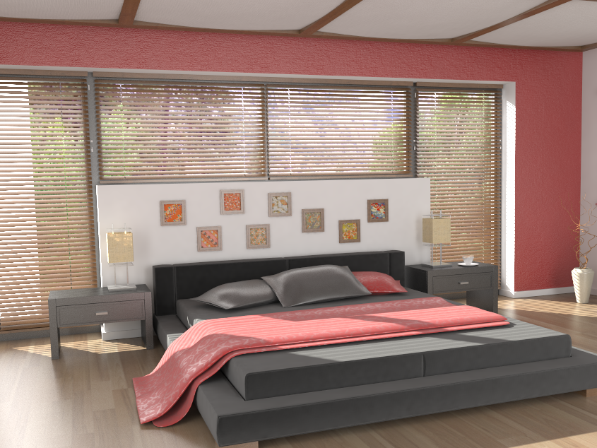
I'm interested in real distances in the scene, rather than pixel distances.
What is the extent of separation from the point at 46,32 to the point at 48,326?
2263mm

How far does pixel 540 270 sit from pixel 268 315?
11.6 feet

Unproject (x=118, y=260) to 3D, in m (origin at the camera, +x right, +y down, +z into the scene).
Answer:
(-1.32, 0.27, 4.55)

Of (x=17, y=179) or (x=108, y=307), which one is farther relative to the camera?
(x=17, y=179)

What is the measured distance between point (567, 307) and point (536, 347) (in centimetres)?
259

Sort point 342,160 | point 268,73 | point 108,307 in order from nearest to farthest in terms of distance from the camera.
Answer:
point 108,307
point 268,73
point 342,160

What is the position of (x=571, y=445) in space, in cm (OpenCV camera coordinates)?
(119, 97, 273)

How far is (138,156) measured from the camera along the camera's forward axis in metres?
5.12

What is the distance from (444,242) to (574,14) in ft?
6.59

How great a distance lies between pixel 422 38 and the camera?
5370 mm

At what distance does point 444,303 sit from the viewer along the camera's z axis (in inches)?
168

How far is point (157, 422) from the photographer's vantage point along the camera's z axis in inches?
120

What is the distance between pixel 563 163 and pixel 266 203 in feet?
10.4

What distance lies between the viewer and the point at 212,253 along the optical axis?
509 centimetres

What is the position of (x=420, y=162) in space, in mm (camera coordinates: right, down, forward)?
(1175, -593, 6070)

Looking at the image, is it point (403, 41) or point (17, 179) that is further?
point (403, 41)

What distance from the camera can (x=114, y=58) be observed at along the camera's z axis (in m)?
4.86

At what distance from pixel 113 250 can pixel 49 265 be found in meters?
0.81

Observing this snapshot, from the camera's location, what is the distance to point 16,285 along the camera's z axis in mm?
4912

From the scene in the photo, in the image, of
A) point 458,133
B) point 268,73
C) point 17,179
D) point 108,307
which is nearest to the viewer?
point 108,307

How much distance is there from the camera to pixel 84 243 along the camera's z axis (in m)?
5.02

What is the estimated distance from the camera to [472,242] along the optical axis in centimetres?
623

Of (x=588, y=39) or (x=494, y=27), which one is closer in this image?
(x=494, y=27)
